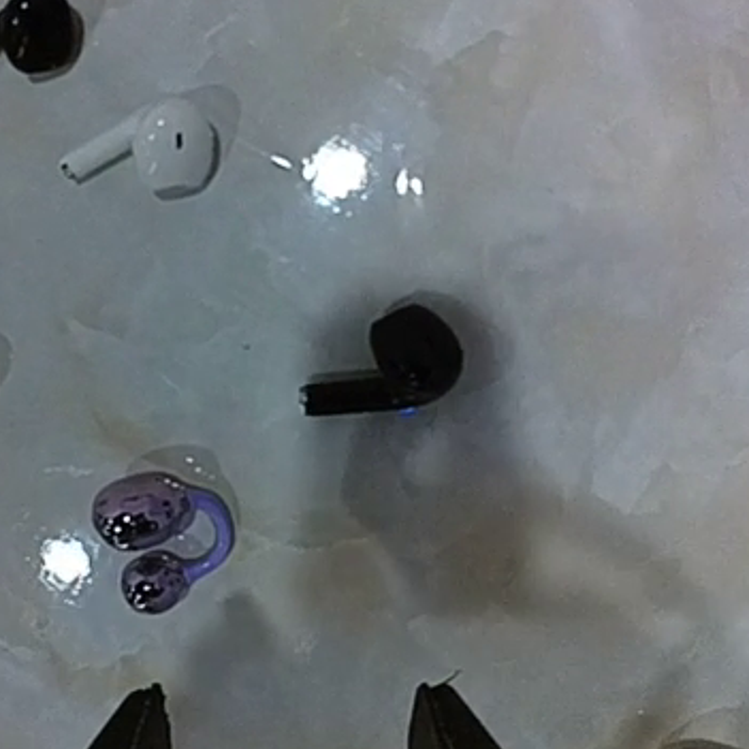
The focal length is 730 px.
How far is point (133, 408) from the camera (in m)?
0.145
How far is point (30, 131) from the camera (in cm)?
14.3
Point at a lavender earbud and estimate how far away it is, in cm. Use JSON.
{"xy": [141, 511], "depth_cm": 13.3}
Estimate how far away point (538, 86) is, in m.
0.130
